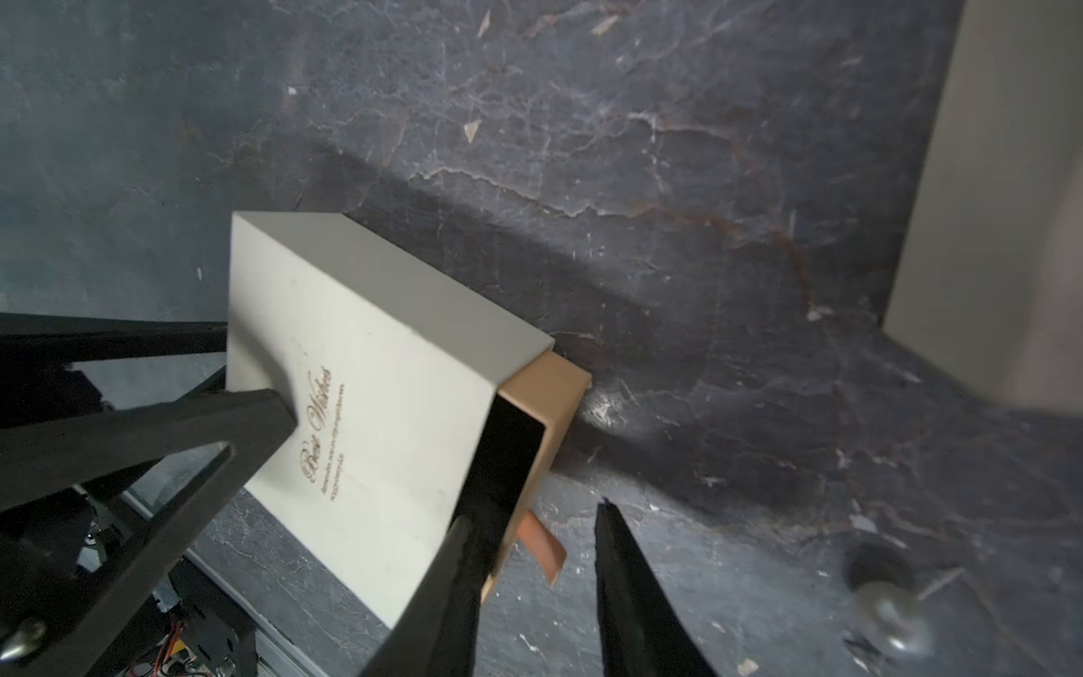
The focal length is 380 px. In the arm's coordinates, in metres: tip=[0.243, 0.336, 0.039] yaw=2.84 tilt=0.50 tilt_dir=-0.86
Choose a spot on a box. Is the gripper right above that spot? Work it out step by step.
Box: pixel (419, 382)
Going straight down, the gripper lands at: (572, 481)
Gap right in the picture ≈ -0.028 m
Gap up in the picture ≈ 0.037 m
Picture right, in the arm's axes = (cos(yaw), sin(yaw)) = (cos(2.84), sin(2.84)) = (-0.955, 0.297)
Picture up, in the arm's axes = (-sin(yaw), cos(yaw)) = (-0.297, -0.955)
Move = gap right × picture right + gap up × picture up = -0.028 × (-0.955, 0.297) + 0.037 × (-0.297, -0.955) = (0.016, -0.044) m
Target = tip + move = (0.243, 0.336) + (0.016, -0.044) = (0.259, 0.292) m
Distance to move = √(0.016² + (-0.044)²) = 0.047 m
Lined up (within 0.02 m)? 0.047 ≥ 0.02, so no
